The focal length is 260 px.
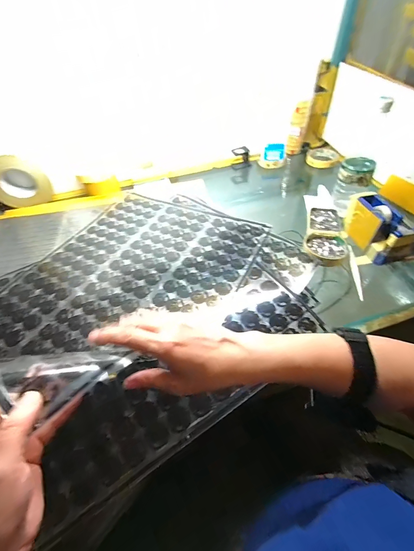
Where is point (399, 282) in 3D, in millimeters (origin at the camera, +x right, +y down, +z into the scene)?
(519, 19, 707)

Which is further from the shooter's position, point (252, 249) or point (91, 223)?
point (91, 223)

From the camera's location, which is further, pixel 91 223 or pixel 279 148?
pixel 279 148

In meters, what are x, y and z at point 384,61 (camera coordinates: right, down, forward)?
(0.560, -0.676, 0.825)

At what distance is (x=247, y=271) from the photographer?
19.31 inches

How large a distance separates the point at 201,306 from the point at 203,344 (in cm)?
20.0

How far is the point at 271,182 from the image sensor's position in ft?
2.90

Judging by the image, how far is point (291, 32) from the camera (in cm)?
74.0

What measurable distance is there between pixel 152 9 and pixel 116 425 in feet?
3.56

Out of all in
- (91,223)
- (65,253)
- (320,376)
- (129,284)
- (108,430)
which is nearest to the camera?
(320,376)

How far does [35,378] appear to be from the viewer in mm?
241

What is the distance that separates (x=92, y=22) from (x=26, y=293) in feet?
2.56

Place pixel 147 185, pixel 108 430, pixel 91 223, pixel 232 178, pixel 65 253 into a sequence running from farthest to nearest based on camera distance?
pixel 232 178 > pixel 147 185 > pixel 91 223 > pixel 65 253 > pixel 108 430

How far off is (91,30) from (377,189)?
0.90m

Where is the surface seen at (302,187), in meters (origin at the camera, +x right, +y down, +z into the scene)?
(0.386, -0.354, 1.052)

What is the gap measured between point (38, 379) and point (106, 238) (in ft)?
1.30

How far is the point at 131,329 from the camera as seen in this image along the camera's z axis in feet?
0.82

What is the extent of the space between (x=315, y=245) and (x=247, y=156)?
0.41 meters

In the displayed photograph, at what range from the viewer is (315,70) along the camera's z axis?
763 millimetres

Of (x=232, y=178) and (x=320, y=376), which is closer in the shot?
(x=320, y=376)

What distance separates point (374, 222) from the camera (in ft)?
1.60

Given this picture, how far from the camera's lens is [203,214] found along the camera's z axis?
622 mm

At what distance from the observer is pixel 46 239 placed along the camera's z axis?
2.003 ft
